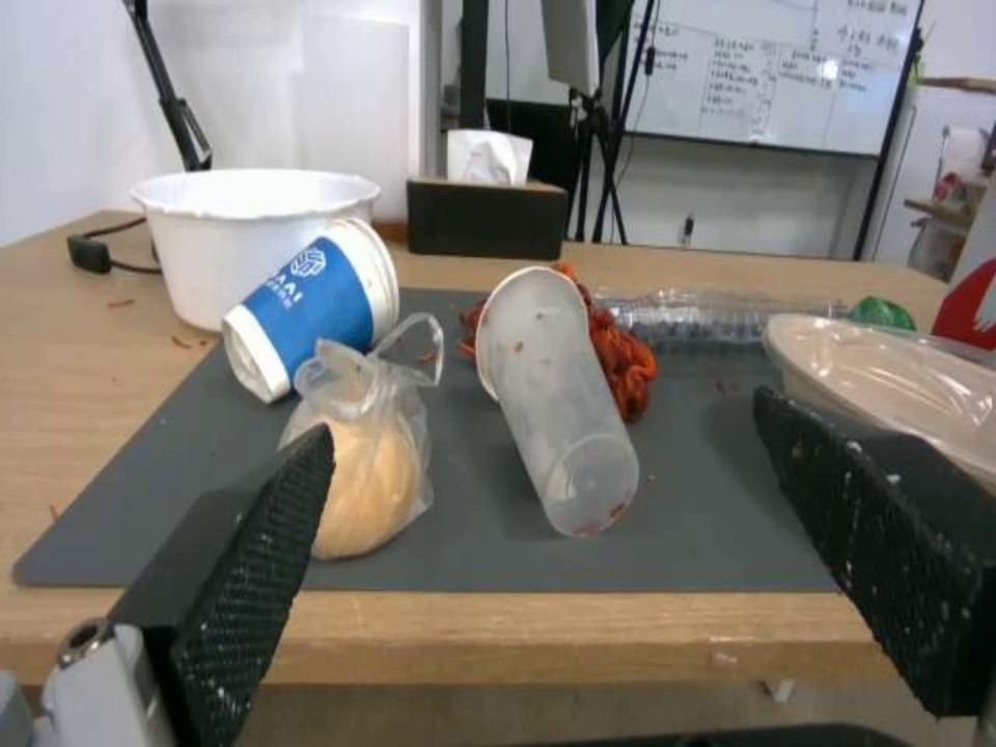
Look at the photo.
gripper opening for the cup seen at (551, 415): 2.6 inches
the lump bag seen at (358, 468)–the cup seen at (551, 415) distance: 4.2 inches
